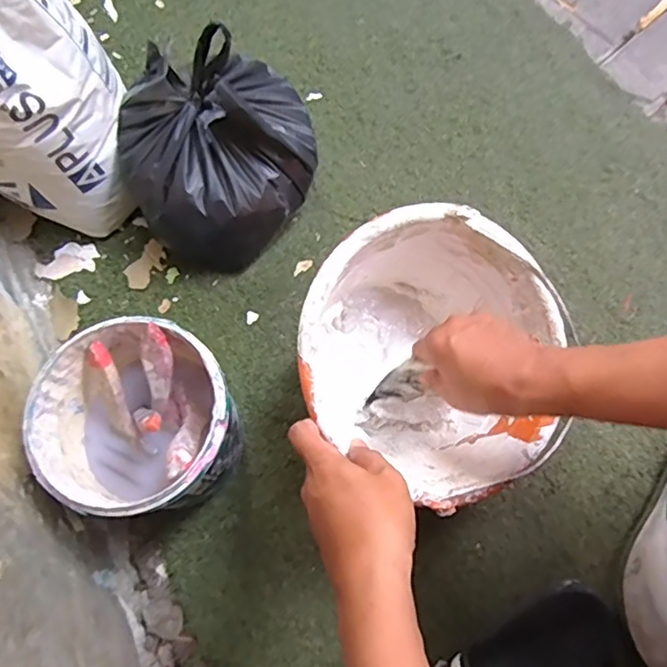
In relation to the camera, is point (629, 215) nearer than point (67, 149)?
No

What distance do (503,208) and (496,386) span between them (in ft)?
1.134

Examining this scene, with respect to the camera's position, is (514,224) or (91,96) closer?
(91,96)

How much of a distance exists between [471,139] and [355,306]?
30.6cm

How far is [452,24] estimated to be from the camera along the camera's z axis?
2.672ft

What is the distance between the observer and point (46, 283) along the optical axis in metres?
0.700

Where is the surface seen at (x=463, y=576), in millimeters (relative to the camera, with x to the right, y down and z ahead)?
(130, 243, 565)

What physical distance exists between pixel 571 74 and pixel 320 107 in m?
0.355

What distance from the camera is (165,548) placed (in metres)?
0.593

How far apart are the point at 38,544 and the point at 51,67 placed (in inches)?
16.59

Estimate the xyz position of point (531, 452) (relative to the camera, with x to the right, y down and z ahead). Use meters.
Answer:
(0.172, 0.103, 0.490)

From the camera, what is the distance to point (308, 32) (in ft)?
2.666

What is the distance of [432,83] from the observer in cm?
77.4

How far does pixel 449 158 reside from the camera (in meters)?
0.734

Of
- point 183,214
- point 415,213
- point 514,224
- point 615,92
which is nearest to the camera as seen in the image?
point 415,213

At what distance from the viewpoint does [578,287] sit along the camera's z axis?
669 millimetres

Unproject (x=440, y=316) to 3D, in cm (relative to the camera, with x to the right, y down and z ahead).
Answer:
(11.8, -1.8, 62.5)

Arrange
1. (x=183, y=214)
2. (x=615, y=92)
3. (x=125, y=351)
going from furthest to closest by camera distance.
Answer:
(x=615, y=92) > (x=183, y=214) > (x=125, y=351)

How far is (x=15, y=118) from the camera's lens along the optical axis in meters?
0.506

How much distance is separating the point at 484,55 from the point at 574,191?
0.805 ft

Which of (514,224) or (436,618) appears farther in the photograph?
(514,224)

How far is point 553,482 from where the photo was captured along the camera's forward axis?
60.6 centimetres

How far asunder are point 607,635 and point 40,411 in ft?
1.912
